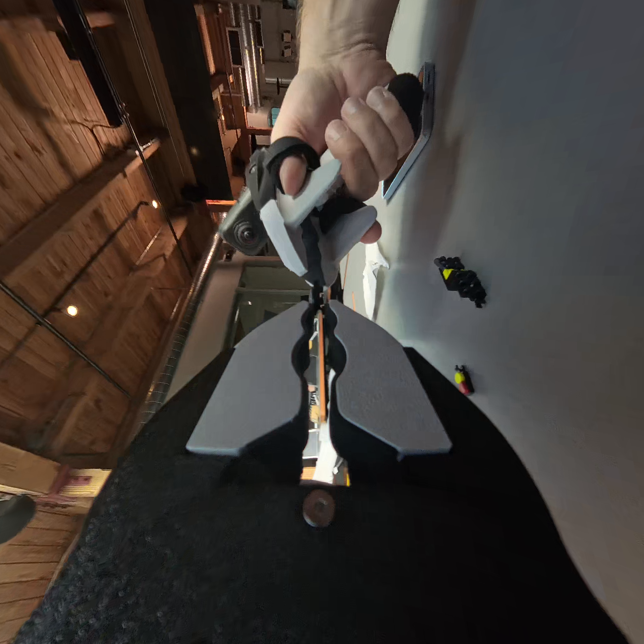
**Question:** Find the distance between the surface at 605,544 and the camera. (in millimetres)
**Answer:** 103 millimeters.

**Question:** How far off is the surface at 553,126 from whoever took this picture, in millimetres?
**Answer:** 129 millimeters.

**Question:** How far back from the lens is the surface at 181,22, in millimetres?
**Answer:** 3561 millimeters.

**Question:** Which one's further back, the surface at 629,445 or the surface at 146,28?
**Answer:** The surface at 146,28.

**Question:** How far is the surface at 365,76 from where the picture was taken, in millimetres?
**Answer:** 190 millimeters.

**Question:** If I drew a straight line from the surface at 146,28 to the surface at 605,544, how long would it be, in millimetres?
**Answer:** 5741 millimeters.

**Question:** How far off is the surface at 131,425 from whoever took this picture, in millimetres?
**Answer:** 3730 millimeters.

